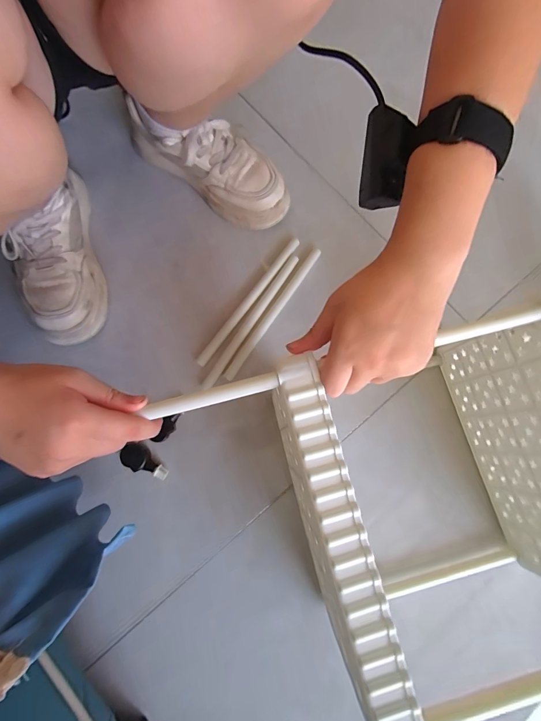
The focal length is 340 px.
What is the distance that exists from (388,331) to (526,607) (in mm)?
432

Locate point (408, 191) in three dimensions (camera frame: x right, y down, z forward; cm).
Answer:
(9.9, -12.1, 24.4)

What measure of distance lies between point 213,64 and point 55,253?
0.319 m

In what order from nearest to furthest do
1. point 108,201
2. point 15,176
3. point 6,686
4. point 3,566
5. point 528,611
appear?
point 15,176 < point 6,686 < point 3,566 < point 528,611 < point 108,201

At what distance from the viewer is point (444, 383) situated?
1.508 feet

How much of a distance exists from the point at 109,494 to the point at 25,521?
0.100 m

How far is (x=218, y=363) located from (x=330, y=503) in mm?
270

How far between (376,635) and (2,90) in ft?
1.212

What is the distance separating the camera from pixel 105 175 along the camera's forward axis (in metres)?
0.524

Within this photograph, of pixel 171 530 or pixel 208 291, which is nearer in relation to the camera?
pixel 171 530

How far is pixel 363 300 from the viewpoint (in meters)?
0.246

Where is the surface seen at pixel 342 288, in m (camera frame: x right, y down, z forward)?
(0.055, -0.055, 0.259)

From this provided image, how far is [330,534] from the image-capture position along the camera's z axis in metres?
0.244

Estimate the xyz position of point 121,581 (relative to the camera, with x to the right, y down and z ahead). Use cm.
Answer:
(-16.2, 24.0, 37.2)

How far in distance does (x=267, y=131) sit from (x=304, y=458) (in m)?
0.525

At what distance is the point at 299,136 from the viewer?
52.8 cm

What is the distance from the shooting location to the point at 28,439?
235 mm

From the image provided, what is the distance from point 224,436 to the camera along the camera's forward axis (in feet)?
1.514

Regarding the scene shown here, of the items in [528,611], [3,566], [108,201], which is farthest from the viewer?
[108,201]

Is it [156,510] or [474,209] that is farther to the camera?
[156,510]

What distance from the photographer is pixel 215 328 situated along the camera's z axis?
48.2cm

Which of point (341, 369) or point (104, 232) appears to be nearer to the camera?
point (341, 369)

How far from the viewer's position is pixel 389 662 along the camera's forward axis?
225 mm
